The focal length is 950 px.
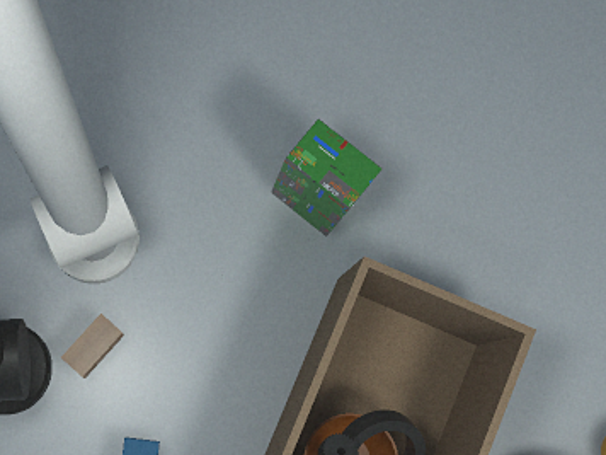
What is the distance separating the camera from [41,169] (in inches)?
33.22

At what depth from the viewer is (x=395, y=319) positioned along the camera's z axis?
1209 mm

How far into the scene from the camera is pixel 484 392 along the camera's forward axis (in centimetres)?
109.9

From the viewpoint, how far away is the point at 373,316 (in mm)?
1206

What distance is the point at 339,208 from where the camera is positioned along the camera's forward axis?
3.561ft

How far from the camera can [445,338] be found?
3.977ft

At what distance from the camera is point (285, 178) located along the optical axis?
1127 millimetres

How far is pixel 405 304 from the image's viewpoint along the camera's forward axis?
45.24 inches

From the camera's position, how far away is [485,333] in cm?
112.6
